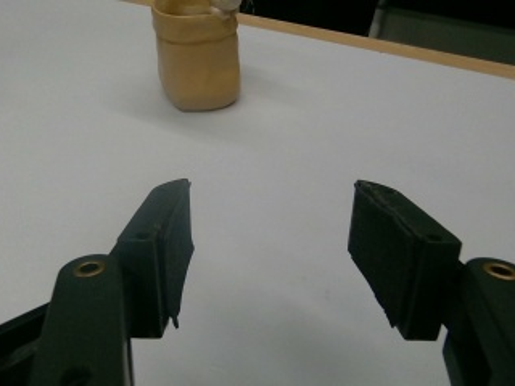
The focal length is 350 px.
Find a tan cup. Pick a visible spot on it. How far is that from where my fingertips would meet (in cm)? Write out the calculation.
Where the fingertips would meet: at (268, 213), depth: about 11.2 cm
Tan cup: at (197, 55), depth: about 27.1 cm
Forward = object depth - fingertip depth = 27.1 - 11.2 = 15.9 cm
Right of the fingertips: about -4.3 cm
Down from the fingertips: about -11.3 cm
Straight-line distance = sqrt(forward^2 + right^2 + down^2) = sqrt(15.9^2 + (-4.3)^2 + (-11.3)^2) = 20.0 cm
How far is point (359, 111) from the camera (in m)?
0.307
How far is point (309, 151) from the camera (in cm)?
26.6
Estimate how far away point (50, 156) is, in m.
0.262
